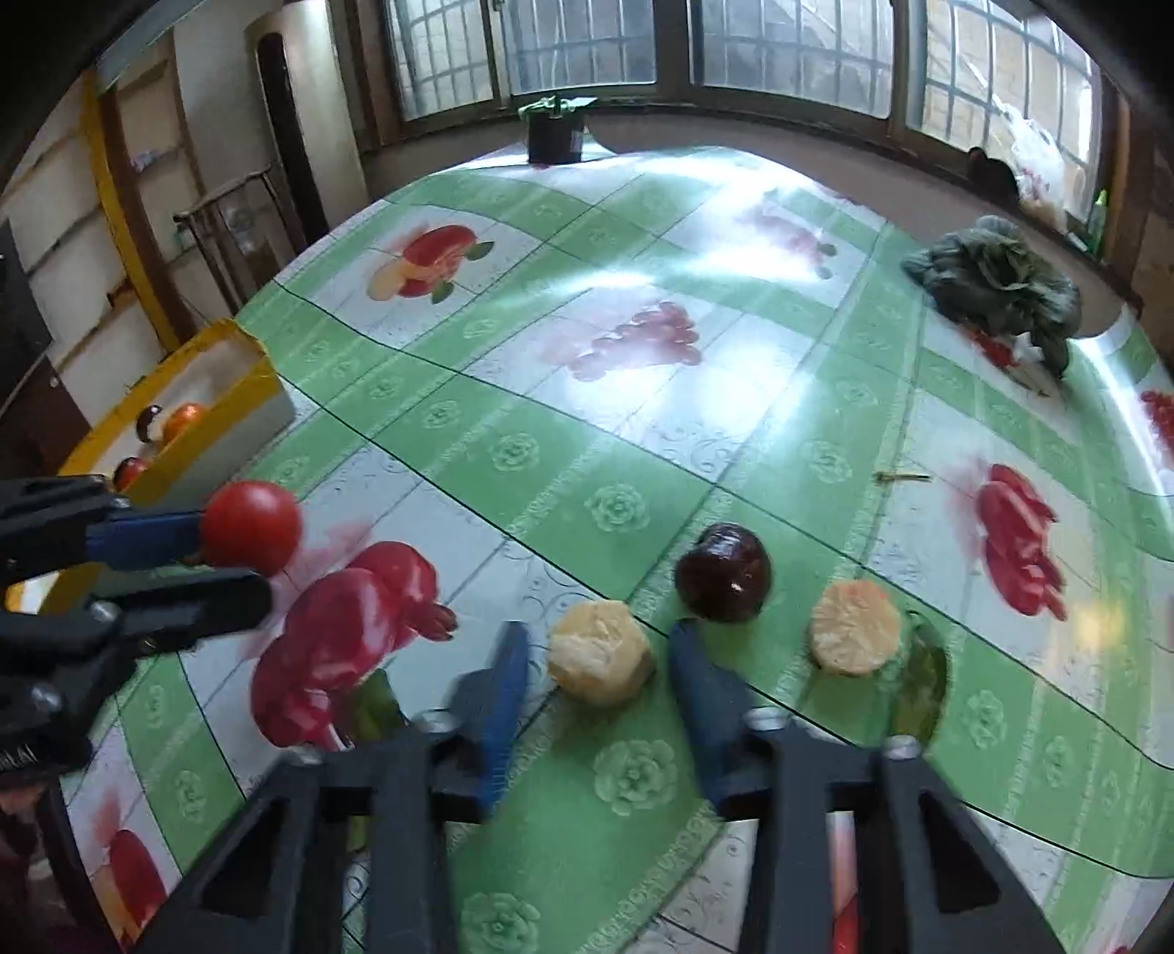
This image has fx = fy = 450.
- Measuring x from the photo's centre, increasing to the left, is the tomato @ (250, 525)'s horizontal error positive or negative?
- Positive.
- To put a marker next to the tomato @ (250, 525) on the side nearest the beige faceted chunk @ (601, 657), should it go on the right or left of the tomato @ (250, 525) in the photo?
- Right.
